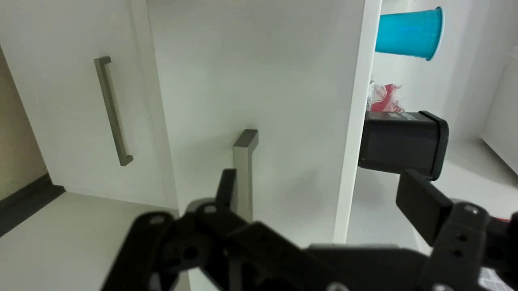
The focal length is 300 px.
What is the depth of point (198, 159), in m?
0.277
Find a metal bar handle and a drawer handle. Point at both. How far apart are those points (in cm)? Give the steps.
Metal bar handle: at (245, 144), depth ~ 22.6 cm
Drawer handle: at (105, 60), depth ~ 62.4 cm
Gap across the image ~ 36.3 cm
Depth gap = 62.4 - 22.6 = 39.8 cm
Total distance = sqrt(gap across the image**2 + depth gap**2) = sqrt(36.3**2 + 39.8**2) = 53.9 cm
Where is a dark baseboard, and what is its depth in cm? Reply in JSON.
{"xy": [29, 199], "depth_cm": 87.7}
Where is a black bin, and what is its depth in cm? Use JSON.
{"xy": [405, 136], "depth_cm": 60.2}
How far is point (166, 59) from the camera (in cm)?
23.9
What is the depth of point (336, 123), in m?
0.230
